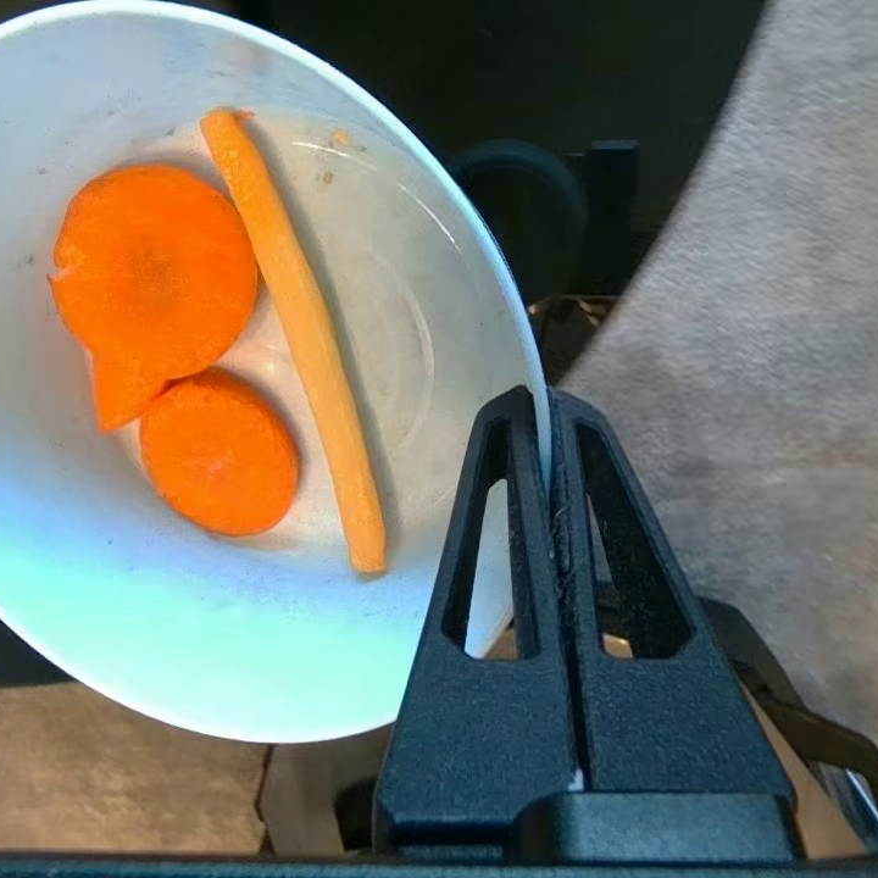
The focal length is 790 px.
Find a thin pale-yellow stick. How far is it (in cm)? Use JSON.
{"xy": [238, 160], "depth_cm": 14.5}
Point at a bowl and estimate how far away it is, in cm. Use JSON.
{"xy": [233, 635], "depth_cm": 16.4}
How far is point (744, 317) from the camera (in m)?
0.729
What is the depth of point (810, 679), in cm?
84.1
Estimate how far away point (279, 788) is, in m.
0.688
